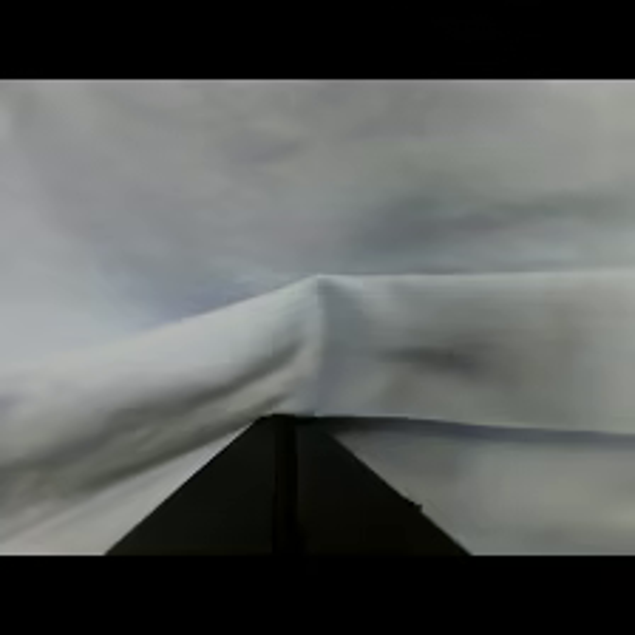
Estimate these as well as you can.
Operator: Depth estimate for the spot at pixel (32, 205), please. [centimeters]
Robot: 17 centimeters.
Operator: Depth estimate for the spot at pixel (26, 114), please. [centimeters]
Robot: 16 centimeters.
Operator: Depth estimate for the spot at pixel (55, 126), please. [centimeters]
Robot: 17 centimeters.
